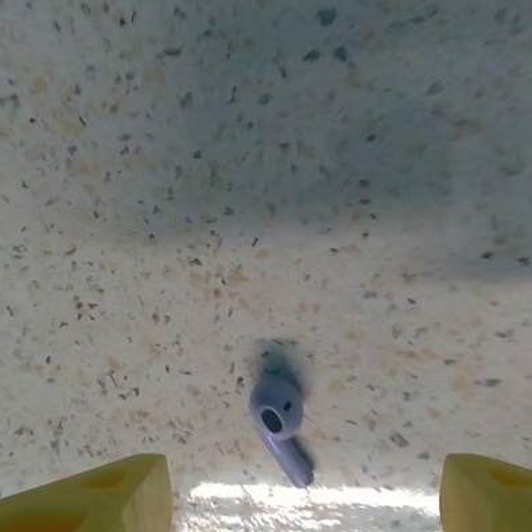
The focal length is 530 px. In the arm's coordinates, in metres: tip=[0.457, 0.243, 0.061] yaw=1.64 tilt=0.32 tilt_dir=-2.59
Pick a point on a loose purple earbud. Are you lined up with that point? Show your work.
Loose purple earbud: pixel (279, 419)
Going straight down, the gripper lands at: (331, 386)
Error right in the image ≈ -0.011 m
Error up in the image ≈ -0.004 m
Image right, in the arm's axes = (cos(yaw), sin(yaw)) = (cos(1.64), sin(1.64)) = (-0.069, 0.998)
Image up, in the arm's axes = (-sin(yaw), cos(yaw)) = (-0.998, -0.069)
Move = error right × image right + error up × image up = -0.011 × (-0.069, 0.998) + (-0.004) × (-0.998, -0.069) = (0.005, -0.011) m
Target = tip + move = (0.457, 0.243) + (0.005, -0.011) = (0.462, 0.232) m
Length of the move = √(0.005² + (-0.011)²) = 0.012 m
Lined up (within 0.02 m)? 0.012 < 0.02, so yes
